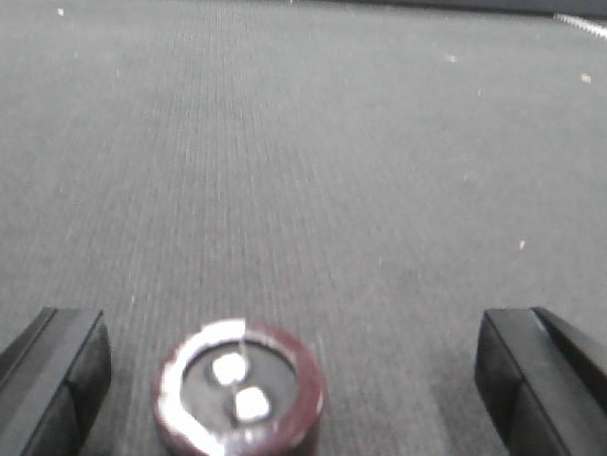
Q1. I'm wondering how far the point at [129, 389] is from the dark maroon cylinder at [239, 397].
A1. 5.9 cm

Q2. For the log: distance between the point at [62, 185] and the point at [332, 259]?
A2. 10.9 cm

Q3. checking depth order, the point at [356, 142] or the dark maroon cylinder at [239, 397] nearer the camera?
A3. the dark maroon cylinder at [239, 397]

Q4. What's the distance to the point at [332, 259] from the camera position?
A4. 19.8 cm

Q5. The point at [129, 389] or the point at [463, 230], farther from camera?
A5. the point at [463, 230]

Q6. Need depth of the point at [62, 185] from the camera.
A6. 21.0 cm

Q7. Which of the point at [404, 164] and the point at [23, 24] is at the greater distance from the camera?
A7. the point at [23, 24]

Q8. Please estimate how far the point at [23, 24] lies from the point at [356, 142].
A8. 24.6 cm

